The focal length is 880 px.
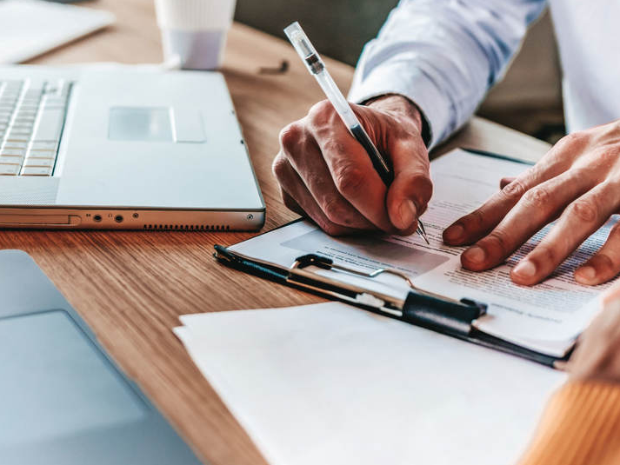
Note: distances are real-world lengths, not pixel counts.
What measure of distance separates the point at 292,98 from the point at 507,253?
51 cm

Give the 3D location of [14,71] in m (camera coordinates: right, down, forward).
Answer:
(-0.33, -0.18, 0.97)

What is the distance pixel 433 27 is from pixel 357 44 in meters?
1.01

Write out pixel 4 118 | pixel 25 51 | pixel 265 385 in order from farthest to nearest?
pixel 25 51, pixel 4 118, pixel 265 385

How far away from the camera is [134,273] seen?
64cm

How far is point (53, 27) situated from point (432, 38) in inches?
22.2

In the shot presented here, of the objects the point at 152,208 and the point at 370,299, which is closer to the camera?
the point at 370,299

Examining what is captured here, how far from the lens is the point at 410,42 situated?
1006 millimetres

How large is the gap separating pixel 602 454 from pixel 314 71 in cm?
49

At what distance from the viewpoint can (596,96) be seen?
3.76 feet

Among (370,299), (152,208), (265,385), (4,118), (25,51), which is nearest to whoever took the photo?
(265,385)

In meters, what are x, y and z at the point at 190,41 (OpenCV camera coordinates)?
(-0.15, -0.25, 1.13)

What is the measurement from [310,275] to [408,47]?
478mm

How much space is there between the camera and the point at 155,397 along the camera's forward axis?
49 cm

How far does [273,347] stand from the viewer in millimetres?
533

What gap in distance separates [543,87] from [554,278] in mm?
1304

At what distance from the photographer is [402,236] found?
690mm

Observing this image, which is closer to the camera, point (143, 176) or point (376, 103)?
point (143, 176)

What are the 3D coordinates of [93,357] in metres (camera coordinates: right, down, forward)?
(-0.12, 0.07, 0.50)

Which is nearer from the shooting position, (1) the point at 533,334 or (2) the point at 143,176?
(1) the point at 533,334

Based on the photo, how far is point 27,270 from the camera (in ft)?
1.99

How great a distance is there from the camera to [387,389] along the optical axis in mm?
488

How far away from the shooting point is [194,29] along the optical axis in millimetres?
1121
